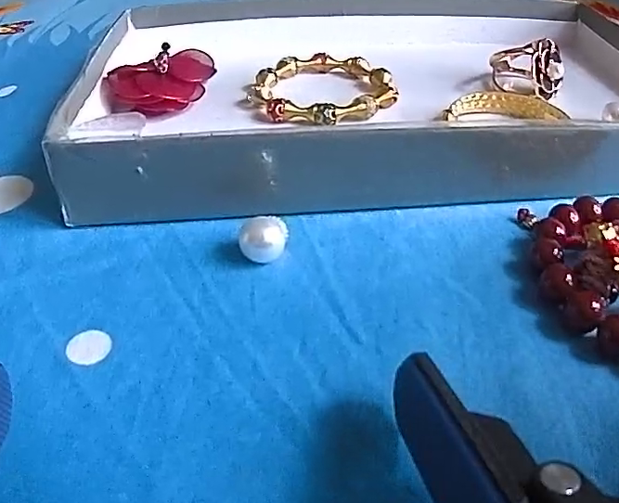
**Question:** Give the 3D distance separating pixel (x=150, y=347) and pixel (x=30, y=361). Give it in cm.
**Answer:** 3.4

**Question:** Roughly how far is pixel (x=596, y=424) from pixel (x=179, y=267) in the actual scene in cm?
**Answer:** 12.8

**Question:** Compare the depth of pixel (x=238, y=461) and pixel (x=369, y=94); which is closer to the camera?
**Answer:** pixel (x=238, y=461)

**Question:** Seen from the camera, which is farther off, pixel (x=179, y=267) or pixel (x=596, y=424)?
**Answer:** pixel (x=179, y=267)

